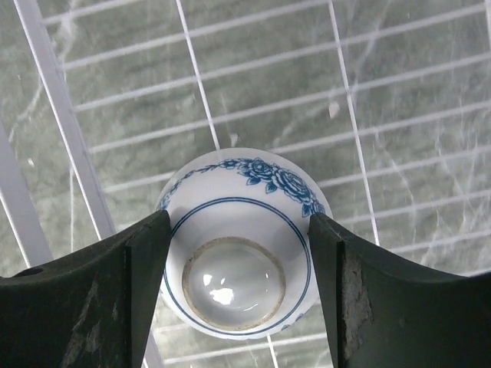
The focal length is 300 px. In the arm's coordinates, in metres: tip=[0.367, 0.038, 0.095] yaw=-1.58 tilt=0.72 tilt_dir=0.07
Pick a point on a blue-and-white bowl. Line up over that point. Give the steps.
Blue-and-white bowl: pixel (238, 261)
Spot straight below the gripper: (245, 215)
Offset right in the image ≈ -0.002 m
Offset up in the image ≈ -0.018 m
Image right, in the arm's axes = (cos(yaw), sin(yaw)) = (cos(-1.58), sin(-1.58)) = (-0.009, -1.000)
Image up, in the arm's axes = (-sin(yaw), cos(yaw)) = (1.000, -0.009)
Move = offset right × image right + offset up × image up = -0.002 × (-0.009, -1.000) + (-0.018) × (1.000, -0.009) = (-0.018, 0.002) m
New position = tip + move = (0.367, 0.038) + (-0.018, 0.002) = (0.349, 0.040) m
Length of the move = √((-0.018)² + 0.002²) = 0.018 m
Lined up to begin with (within 0.02 m)? 0.018 < 0.02, so yes
